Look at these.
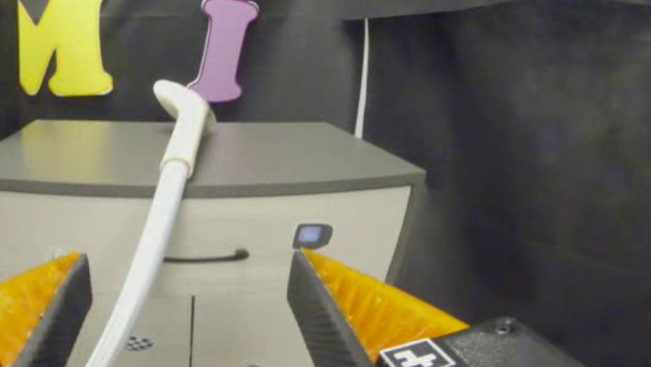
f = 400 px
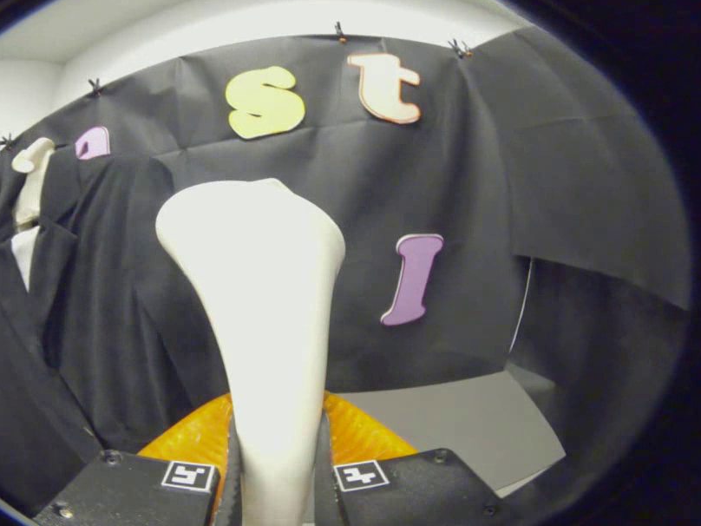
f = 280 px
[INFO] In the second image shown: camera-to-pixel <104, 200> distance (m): 0.152
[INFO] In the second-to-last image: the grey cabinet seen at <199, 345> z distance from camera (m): 0.461
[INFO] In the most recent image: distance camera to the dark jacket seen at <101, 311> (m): 0.151
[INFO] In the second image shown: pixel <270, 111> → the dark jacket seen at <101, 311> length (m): 0.554
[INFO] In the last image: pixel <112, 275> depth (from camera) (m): 0.156
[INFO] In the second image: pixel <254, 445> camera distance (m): 0.083
